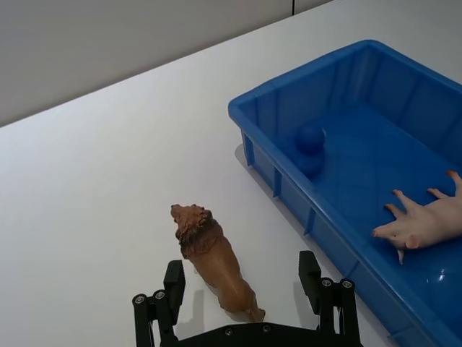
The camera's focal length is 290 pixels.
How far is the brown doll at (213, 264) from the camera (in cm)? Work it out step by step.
Physical size ≈ 2.7 cm
Edges: (198, 272), (234, 254)
Size in pixels = sqrt((234 - 198)^2 + (272 - 254)^2) = 40 px
Distance = focal length * physical size / size in pixels = 290 * 2.7 / 40 = 19.6 cm
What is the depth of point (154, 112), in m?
0.36
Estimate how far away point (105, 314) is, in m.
0.22
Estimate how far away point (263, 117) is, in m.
0.28
